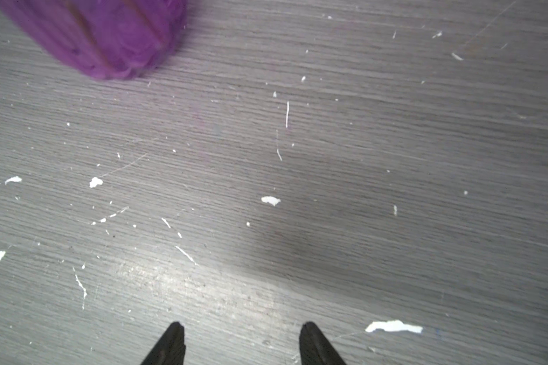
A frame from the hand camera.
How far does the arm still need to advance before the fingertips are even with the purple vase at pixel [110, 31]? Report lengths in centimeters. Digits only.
11.7

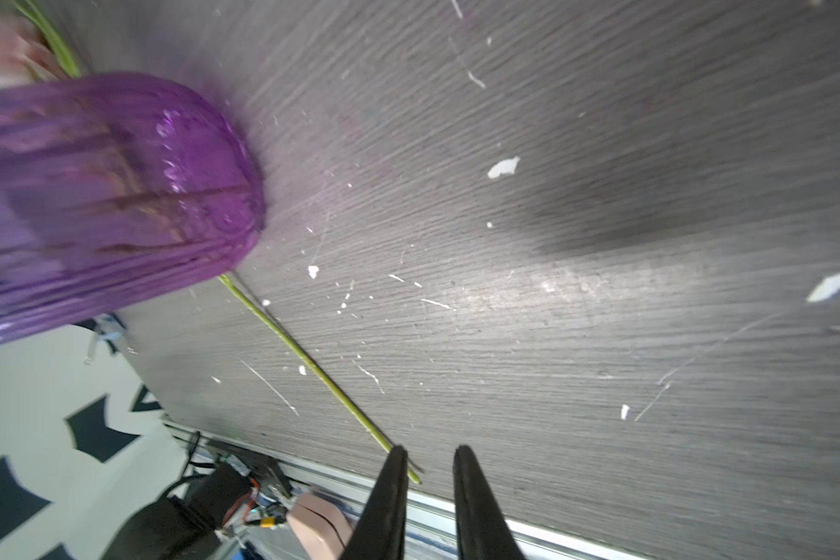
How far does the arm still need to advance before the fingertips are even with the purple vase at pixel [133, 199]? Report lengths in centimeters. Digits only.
9.1

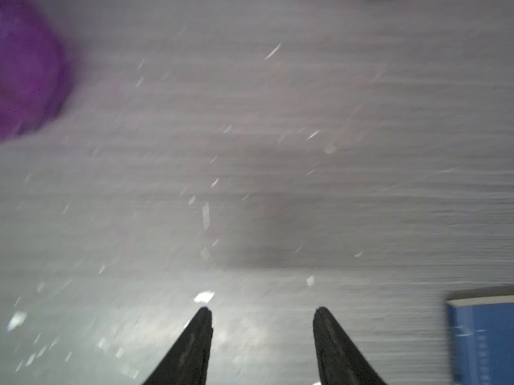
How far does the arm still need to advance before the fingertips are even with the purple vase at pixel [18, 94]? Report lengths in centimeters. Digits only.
10.7

